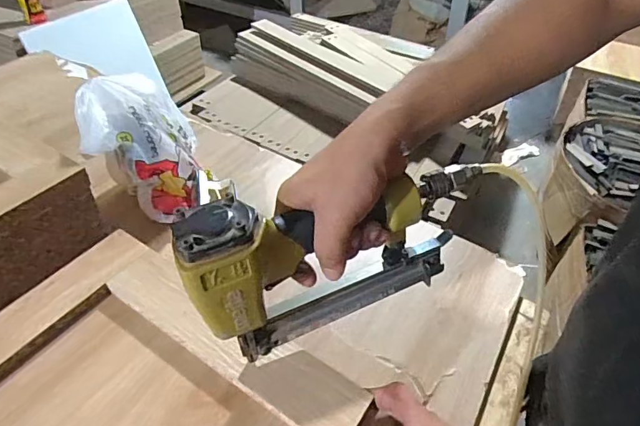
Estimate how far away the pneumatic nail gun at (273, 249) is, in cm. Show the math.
Endpoints: (190, 300), (451, 182)
Real size ≈ 25.2 cm
Size in pixels = √((451 - 190)² + (300 - 182)²) = 286 px
Focal length ≈ 460 px
Depth = focal length × real size / size in pixels = 460 × 25.2 / 286 = 40.5 cm
